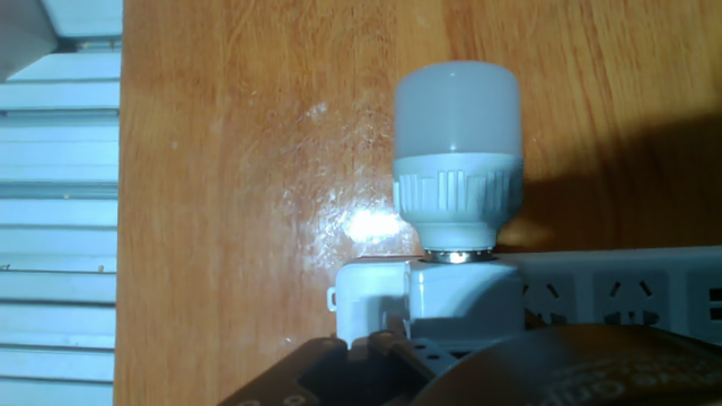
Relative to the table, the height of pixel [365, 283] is 3.2 centimeters.
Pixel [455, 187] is 9.8 centimeters above the table.
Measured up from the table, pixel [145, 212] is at 0.0 centimeters.
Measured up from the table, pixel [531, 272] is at 3.9 centimeters.
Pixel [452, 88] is 9.3 centimeters above the table.
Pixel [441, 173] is 9.6 centimeters above the table.
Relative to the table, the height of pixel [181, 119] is 0.0 centimeters.
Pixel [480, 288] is 10.3 centimeters above the table.
